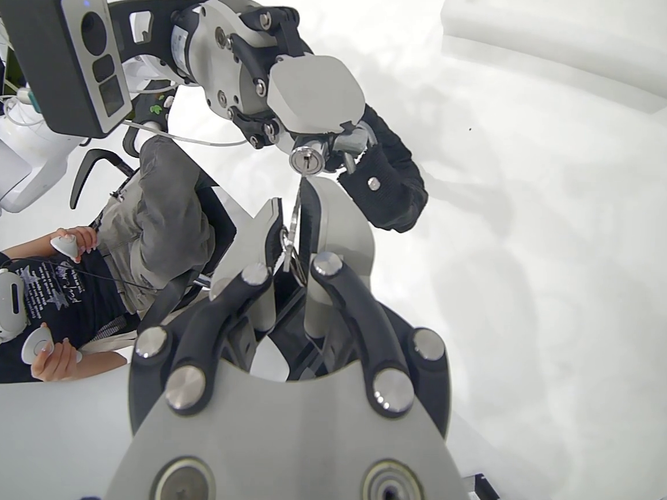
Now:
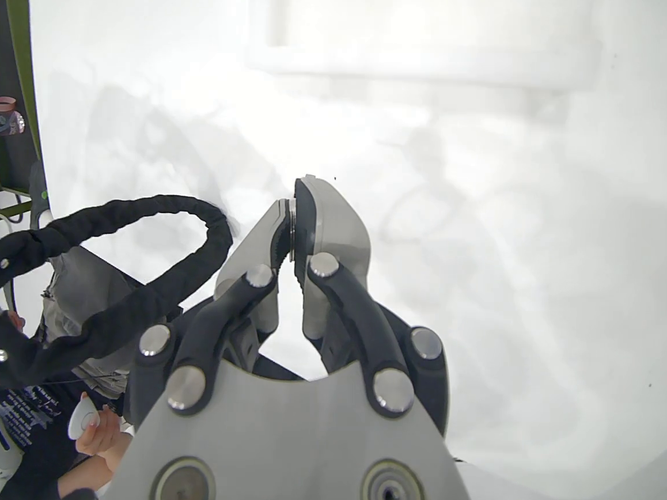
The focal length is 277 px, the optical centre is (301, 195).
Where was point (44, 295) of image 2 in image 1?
[112, 194]
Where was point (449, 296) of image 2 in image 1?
[540, 259]
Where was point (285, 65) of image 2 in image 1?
[475, 20]
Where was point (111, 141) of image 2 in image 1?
hidden
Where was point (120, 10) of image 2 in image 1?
out of view
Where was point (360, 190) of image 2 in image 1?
[488, 145]
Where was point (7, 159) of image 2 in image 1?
hidden
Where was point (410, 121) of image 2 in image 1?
[552, 96]
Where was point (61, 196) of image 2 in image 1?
[187, 101]
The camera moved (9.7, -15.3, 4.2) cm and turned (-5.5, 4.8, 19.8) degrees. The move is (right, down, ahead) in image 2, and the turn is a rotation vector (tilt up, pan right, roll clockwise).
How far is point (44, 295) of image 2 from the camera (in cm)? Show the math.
Same point in image 1: (112, 194)
Lens distortion: too large to triangulate
Depth by eye: about 72.0 cm
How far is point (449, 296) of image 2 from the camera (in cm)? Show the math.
Same point in image 1: (540, 259)
Lens distortion: too large to triangulate
Depth by eye: about 27.8 cm
